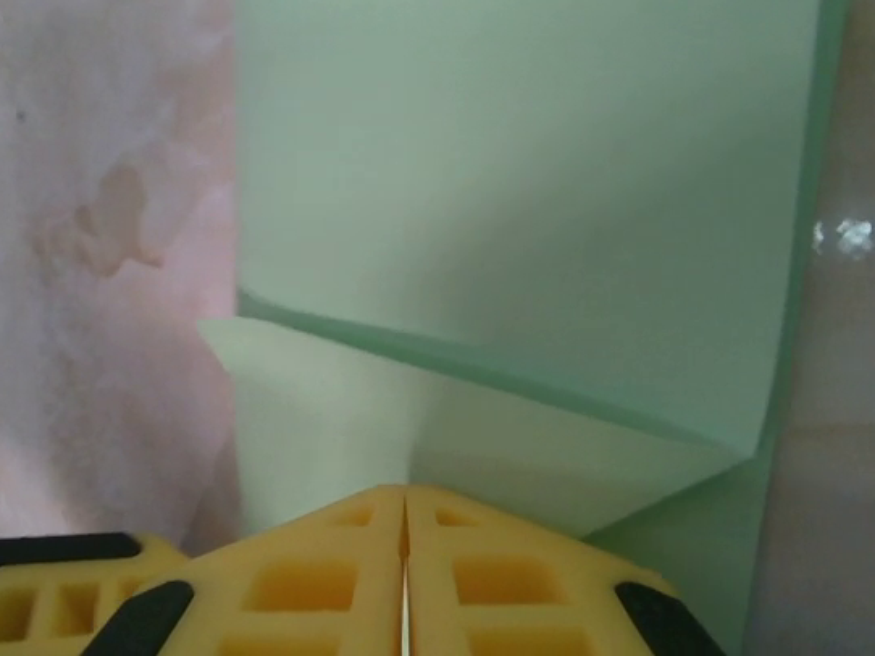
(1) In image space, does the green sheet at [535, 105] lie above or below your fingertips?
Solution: above
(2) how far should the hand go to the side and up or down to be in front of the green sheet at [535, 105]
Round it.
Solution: right 2 cm, up 6 cm
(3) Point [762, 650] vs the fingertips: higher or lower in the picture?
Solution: lower
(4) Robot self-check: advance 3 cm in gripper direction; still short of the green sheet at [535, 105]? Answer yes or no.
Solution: no
